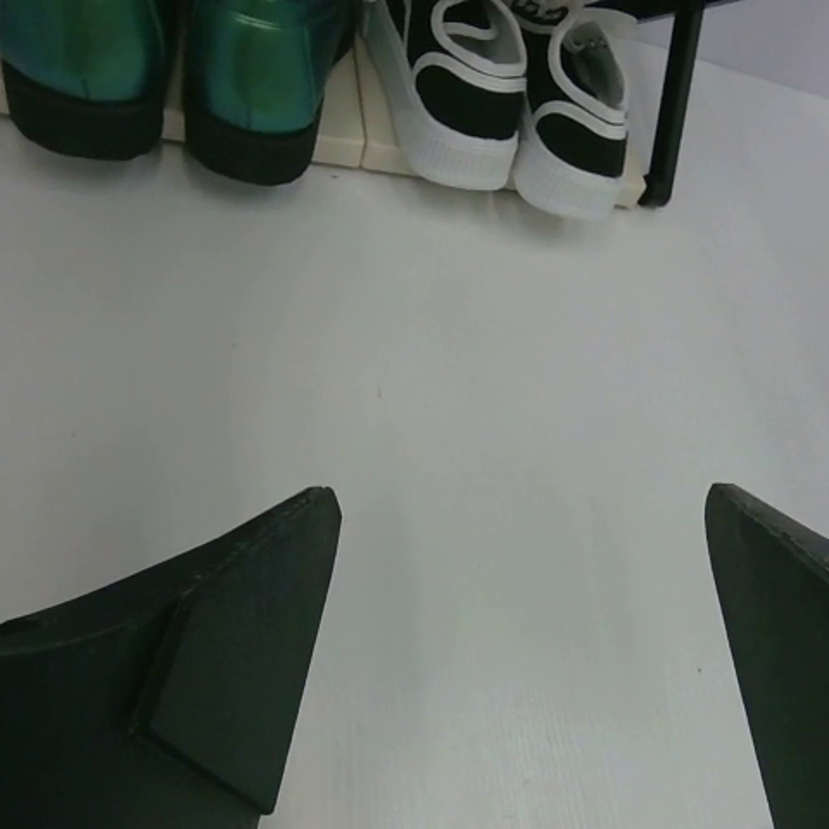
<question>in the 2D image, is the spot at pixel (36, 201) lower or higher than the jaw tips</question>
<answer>higher</answer>
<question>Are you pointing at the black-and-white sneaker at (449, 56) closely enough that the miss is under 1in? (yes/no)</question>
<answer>no</answer>
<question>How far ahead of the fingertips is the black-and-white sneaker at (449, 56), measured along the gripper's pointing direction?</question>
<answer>approx. 34.3cm</answer>
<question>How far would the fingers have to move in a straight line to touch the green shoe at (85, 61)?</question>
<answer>approx. 33.4cm</answer>
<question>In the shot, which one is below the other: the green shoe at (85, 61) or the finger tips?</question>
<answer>the finger tips</answer>
